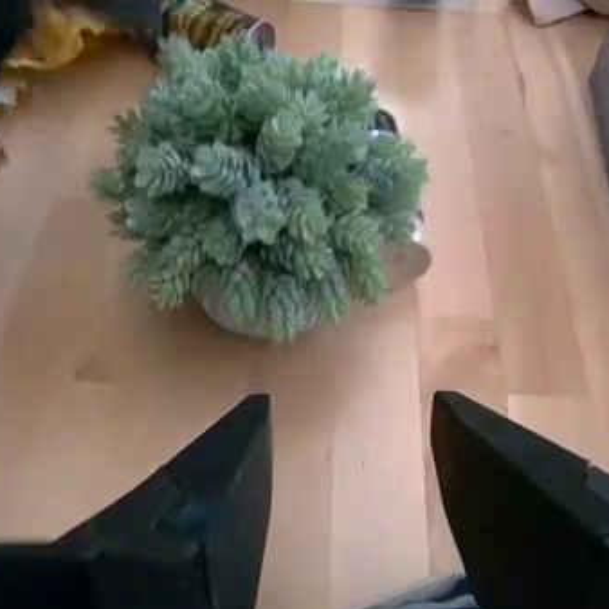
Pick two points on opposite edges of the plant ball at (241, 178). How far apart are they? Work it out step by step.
Actual size ≈ 14.2 cm
Endpoints: (113, 133), (408, 238)
Size in pixels = sqrt((408 - 113)^2 + (238 - 133)^2) = 313 px
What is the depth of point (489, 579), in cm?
8.2
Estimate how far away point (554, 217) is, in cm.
38.8
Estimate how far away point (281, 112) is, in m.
0.23
